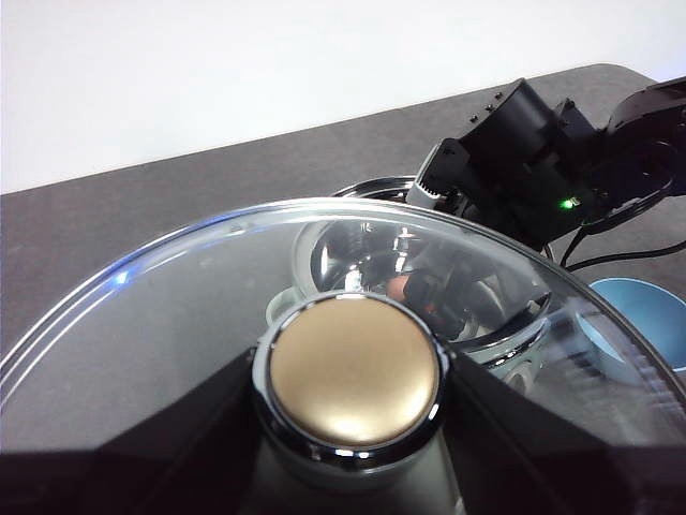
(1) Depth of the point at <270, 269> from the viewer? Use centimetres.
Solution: 18.5 cm
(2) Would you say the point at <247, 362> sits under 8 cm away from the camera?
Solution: nope
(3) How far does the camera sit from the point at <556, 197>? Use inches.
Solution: 13.1 in
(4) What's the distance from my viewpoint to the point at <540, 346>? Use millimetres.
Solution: 177 mm
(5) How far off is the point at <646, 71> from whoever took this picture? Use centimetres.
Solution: 117.8 cm
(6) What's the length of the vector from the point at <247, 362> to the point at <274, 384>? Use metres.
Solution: 0.019 m
